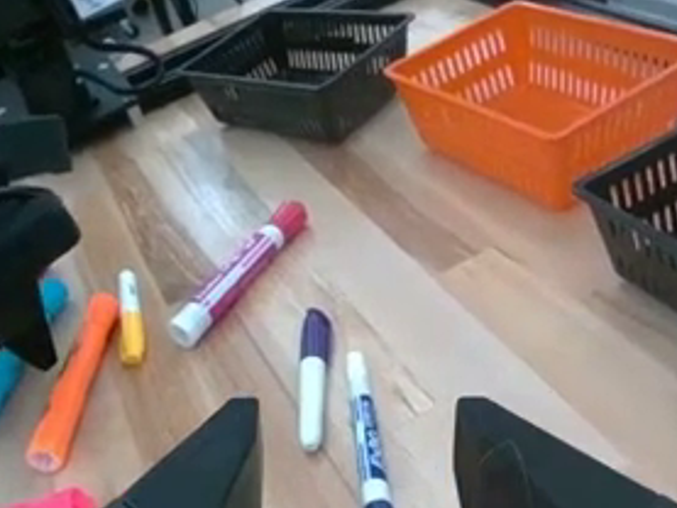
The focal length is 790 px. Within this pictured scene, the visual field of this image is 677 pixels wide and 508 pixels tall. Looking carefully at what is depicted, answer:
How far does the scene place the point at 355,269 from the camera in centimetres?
44.8

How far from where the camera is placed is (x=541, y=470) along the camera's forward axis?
8.2 centimetres

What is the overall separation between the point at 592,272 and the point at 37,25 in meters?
0.477

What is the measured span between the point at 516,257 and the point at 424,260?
0.050m

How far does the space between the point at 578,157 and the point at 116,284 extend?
0.926ft

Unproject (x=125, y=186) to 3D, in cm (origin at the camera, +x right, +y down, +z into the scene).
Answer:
(-16.2, -5.1, 59.8)

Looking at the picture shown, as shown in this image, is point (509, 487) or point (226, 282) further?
point (226, 282)

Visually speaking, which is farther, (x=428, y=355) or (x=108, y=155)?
(x=108, y=155)

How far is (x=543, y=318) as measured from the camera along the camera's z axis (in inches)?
15.09

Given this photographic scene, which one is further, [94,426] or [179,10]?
[179,10]

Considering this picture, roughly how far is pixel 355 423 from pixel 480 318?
88 mm

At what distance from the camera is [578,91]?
0.522m

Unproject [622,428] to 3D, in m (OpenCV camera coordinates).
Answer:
(0.113, 0.070, 0.324)

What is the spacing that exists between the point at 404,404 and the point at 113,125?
0.443 meters

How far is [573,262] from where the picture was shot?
1.346ft

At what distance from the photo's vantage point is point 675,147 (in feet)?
1.263

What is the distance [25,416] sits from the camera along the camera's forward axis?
0.415m

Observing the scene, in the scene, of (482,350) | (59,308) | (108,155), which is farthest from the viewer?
(108,155)

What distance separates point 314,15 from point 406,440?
410 mm

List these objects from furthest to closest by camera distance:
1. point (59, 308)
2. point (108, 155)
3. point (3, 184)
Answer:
1. point (108, 155)
2. point (59, 308)
3. point (3, 184)

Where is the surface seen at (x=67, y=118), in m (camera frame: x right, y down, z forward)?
(-0.234, -0.117, 0.676)

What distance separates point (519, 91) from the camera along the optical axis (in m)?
0.554

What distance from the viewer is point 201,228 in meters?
0.525
